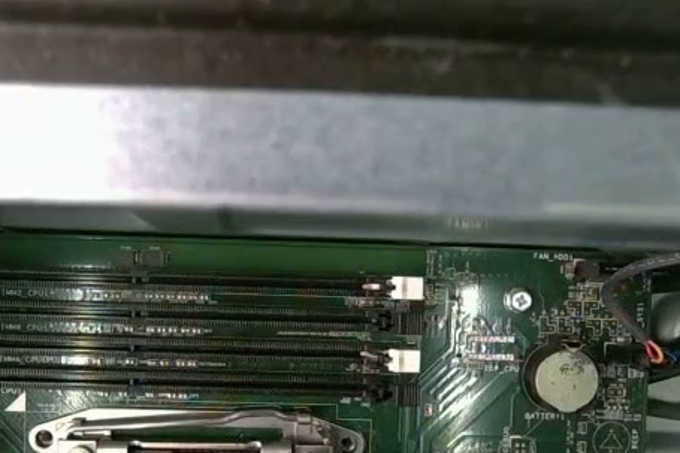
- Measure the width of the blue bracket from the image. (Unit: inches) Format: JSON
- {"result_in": null}
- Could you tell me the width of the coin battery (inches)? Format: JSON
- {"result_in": 0.9}
